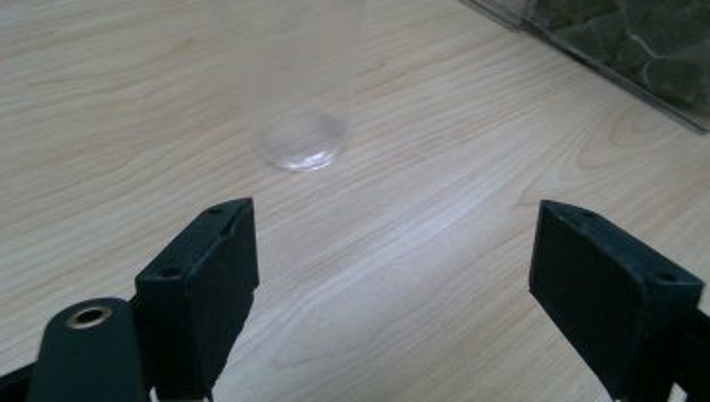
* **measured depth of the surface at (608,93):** 9.9 inches
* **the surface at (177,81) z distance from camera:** 9.7 inches
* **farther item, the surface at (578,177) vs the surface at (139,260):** The surface at (578,177)
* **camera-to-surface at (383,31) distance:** 11.5 inches
